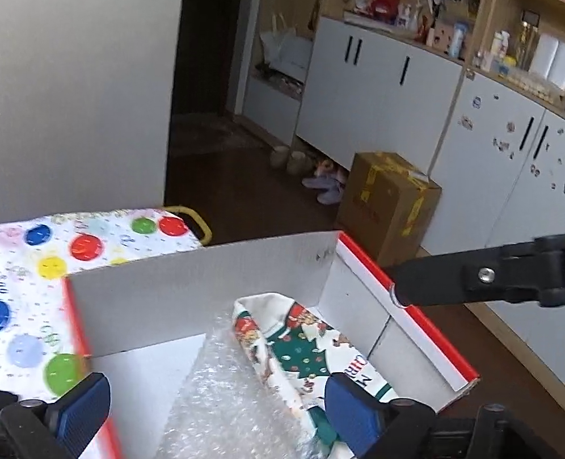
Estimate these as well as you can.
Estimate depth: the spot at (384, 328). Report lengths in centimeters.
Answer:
~38.0 cm
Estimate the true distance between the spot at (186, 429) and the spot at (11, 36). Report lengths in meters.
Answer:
~1.031 m
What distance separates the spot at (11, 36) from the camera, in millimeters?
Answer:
~826 mm
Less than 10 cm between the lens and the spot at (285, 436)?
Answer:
No
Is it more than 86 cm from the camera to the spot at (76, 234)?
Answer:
No
